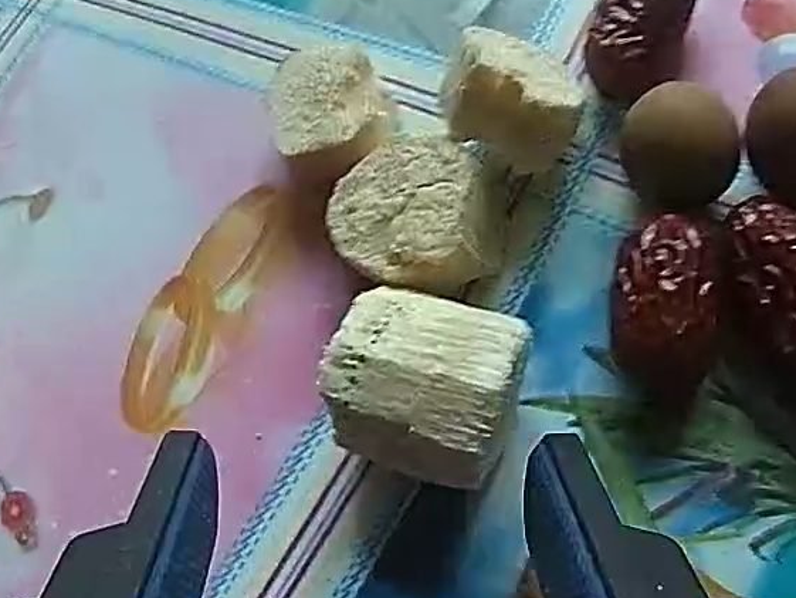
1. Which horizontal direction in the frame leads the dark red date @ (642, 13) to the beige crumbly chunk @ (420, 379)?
Left.
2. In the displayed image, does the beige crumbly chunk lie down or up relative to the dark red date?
Down.
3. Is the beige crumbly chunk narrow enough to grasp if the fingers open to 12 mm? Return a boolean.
False
